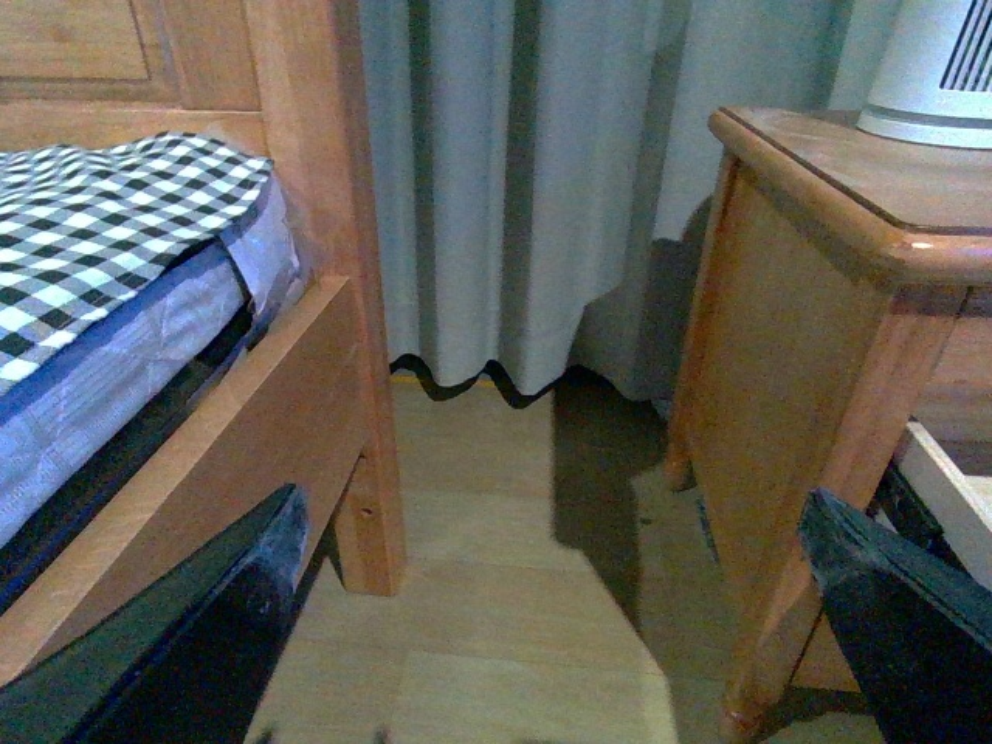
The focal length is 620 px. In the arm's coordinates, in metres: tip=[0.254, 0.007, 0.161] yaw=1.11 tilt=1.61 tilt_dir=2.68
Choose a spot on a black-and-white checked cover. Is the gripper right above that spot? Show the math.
Black-and-white checked cover: pixel (109, 203)
Going straight down, the gripper lands: below the picture
Error right in the picture ≈ -0.216 m
Error up in the picture ≈ 0.259 m
Picture right, in the arm's axes = (cos(yaw), sin(yaw)) = (cos(1.11), sin(1.11)) = (0.445, 0.896)
Picture up, in the arm's axes = (-sin(yaw), cos(yaw)) = (-0.896, 0.445)
Move = error right × picture right + error up × picture up = -0.216 × (0.445, 0.896) + 0.259 × (-0.896, 0.445) = (-0.328, -0.078) m
Goal = tip + move = (0.254, 0.007) + (-0.328, -0.078) = (-0.074, -0.071) m
Length of the move = √((-0.328)² + (-0.078)²) = 0.337 m
Lined up (within 0.02 m)? 0.337 ≥ 0.02, so no
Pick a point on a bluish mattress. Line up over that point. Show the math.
Bluish mattress: pixel (141, 357)
Going straight down, the gripper lands: below the picture
Error right in the picture ≈ -0.174 m
Error up in the picture ≈ 0.185 m
Picture right, in the arm's axes = (cos(yaw), sin(yaw)) = (cos(1.11), sin(1.11)) = (0.445, 0.896)
Picture up, in the arm's axes = (-sin(yaw), cos(yaw)) = (-0.896, 0.445)
Move = error right × picture right + error up × picture up = -0.174 × (0.445, 0.896) + 0.185 × (-0.896, 0.445) = (-0.243, -0.074) m
Goal = tip + move = (0.254, 0.007) + (-0.243, -0.074) = (0.011, -0.067) m
Length of the move = √((-0.243)² + (-0.074)²) = 0.254 m
Lined up already (within 0.02 m)? 0.254 ≥ 0.02, so no
